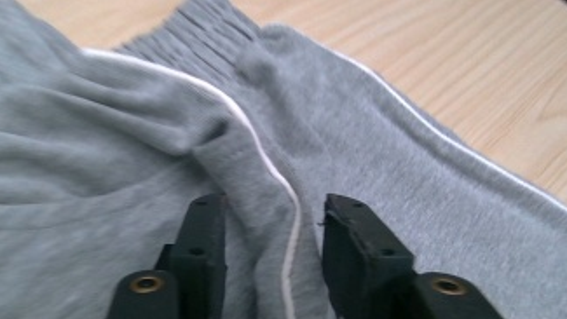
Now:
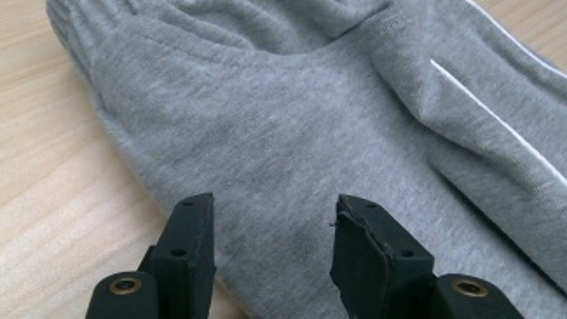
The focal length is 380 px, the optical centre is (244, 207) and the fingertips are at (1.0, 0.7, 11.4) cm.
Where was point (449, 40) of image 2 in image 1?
[342, 114]
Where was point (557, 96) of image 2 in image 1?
[458, 171]
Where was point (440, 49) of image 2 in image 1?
[332, 124]
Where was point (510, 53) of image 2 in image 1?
[408, 124]
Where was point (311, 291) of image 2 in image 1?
out of view
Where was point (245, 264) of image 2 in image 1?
out of view
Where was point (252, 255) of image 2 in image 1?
out of view
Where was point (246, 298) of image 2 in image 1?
out of view
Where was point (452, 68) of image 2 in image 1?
[346, 146]
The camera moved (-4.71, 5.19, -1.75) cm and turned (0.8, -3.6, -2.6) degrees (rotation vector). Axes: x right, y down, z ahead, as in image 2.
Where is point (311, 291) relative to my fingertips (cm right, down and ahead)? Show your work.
In image 1: out of view, so can't triangulate
Depth ≈ 11.4 cm
Right of the camera = (x - centre x) * depth / focal length = (311 - 244) * 11.4 / 380 = 2.0 cm
Down from the camera = (y - centre y) * depth / focal length = (291 - 207) * 11.4 / 380 = 2.5 cm
Offset = (right, down, depth) - fingertips = (2.0, 2.5, 11.4) - (1.0, 0.7, 11.4) = (1.0, 1.8, 0.0) cm
Is that point where the fingertips would close? maybe
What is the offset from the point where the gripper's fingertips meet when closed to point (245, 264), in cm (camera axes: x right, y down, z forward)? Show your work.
In image 1: out of view, so can't triangulate
Depth ≈ 11.6 cm
Right of the camera = (x - centre x) * depth / focal length = (245 - 244) * 11.6 / 380 = 0.0 cm
Down from the camera = (y - centre y) * depth / focal length = (264 - 207) * 11.6 / 380 = 1.7 cm
Offset = (right, down, depth) - fingertips = (0.0, 1.7, 11.6) - (1.0, 0.7, 11.4) = (-1.0, 1.0, 0.2) cm
Is that point where the fingertips would close? maybe
